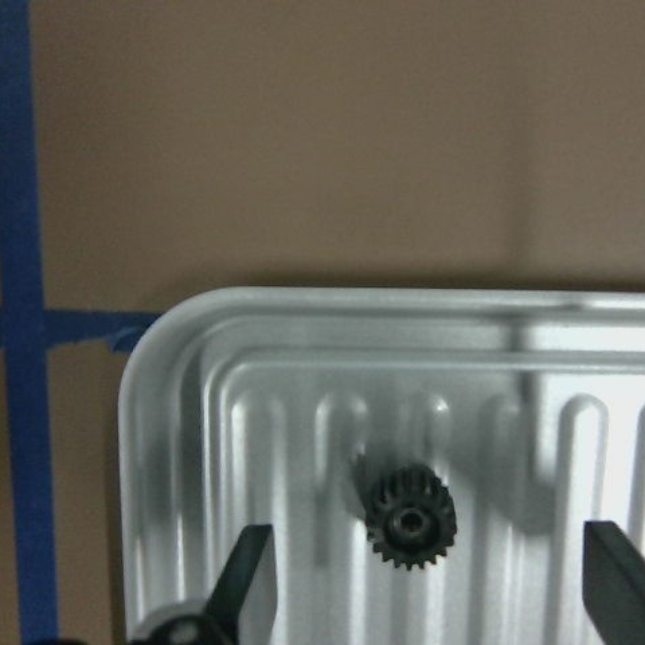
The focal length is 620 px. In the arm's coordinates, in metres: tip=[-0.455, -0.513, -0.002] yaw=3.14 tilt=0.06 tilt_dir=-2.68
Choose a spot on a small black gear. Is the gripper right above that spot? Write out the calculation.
Small black gear: at (411, 524)
Where the gripper would land: (426, 549)
Gap right in the image ~ -0.005 m
Gap up in the image ~ 0.012 m
Image right, in the arm's axes = (cos(yaw), sin(yaw)) = (cos(3.14), sin(3.14)) = (-1.000, 0.002)
Image up, in the arm's axes = (-sin(yaw), cos(yaw)) = (-0.002, -1.000)
Move = gap right * image right + gap up * image up = -0.005 * (-1.000, 0.002) + 0.012 * (-0.002, -1.000) = (0.005, -0.012) m
Target = tip + move = (-0.455, -0.513) + (0.005, -0.012) = (-0.450, -0.525) m
Length of the move = sqrt(0.005**2 + (-0.012)**2) = 0.013 m
Lined up (within 0.02 m)? 0.013 < 0.02, so yes
